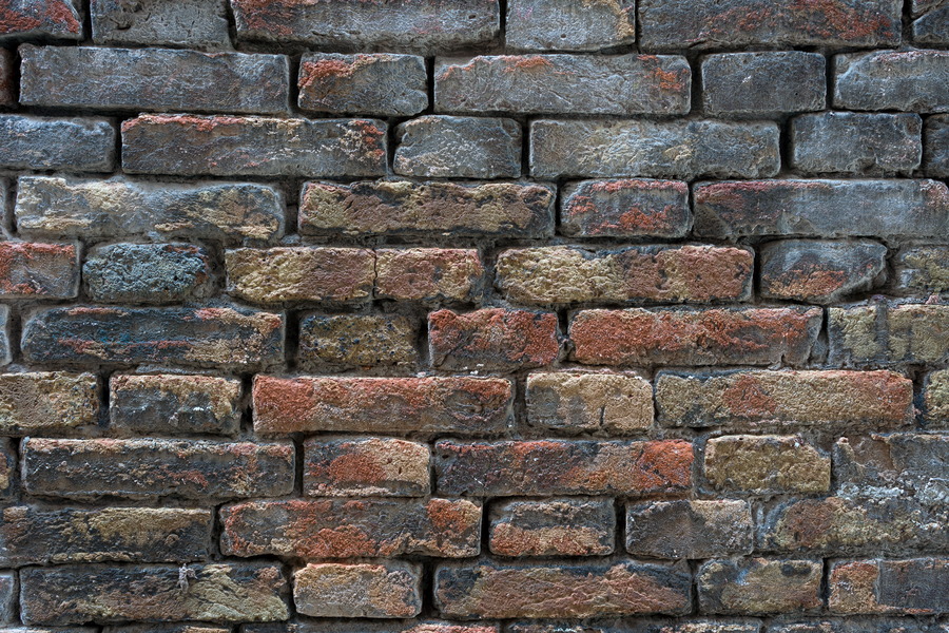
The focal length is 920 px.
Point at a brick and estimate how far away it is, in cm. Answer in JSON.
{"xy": [155, 467], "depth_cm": 77.2}
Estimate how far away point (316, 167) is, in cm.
78.1
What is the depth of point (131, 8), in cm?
77.4
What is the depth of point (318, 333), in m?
0.779
